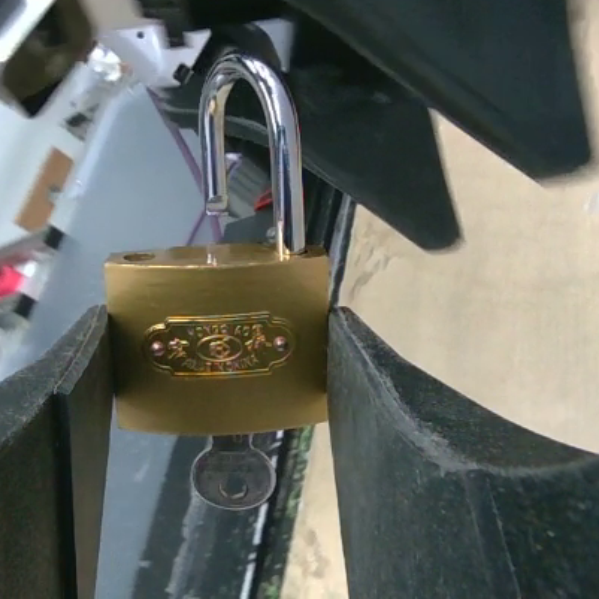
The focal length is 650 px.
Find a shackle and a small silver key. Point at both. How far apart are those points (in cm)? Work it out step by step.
Shackle: pixel (238, 67), depth ≈ 13.6 cm
Small silver key: pixel (233, 471), depth ≈ 15.2 cm
Offset in the image plane ≈ 9.0 cm
Depth offset = 15.2 − 13.6 = 1.6 cm
Distance = √(offset in the image plane² + depth offset²) = √(9.0² + 1.6²) = 9.1 cm
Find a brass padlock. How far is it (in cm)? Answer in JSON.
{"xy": [215, 306], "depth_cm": 13.5}
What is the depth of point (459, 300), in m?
0.398
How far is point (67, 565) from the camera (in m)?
0.091
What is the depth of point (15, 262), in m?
1.003
